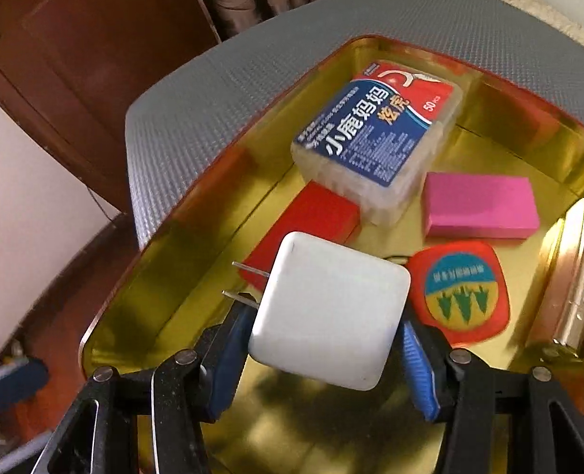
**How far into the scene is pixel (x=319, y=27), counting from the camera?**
Around 25.6 centimetres

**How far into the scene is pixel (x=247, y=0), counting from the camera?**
Around 43.9 centimetres

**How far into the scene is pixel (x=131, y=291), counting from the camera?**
Around 12.2 centimetres

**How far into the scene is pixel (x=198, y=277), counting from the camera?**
Around 15.6 centimetres

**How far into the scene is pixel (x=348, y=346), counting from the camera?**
Around 9.4 centimetres

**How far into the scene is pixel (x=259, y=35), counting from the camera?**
Around 28.0 centimetres

